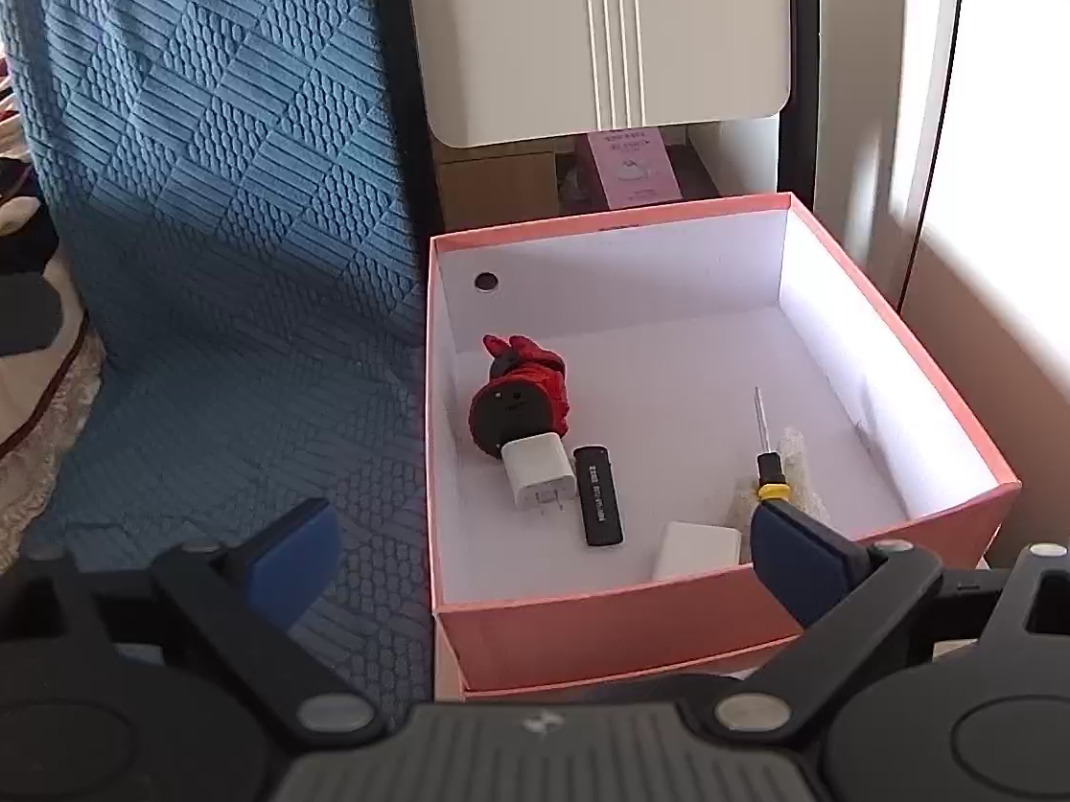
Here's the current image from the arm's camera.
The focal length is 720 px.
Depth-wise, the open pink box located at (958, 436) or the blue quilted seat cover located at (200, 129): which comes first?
the open pink box

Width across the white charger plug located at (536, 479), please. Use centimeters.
4 centimeters

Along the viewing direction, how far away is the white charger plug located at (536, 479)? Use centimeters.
46 centimeters

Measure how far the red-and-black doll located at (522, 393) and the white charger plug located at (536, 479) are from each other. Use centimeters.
6 centimeters

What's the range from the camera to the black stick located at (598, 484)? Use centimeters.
47 centimeters

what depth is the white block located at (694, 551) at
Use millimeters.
432 millimeters

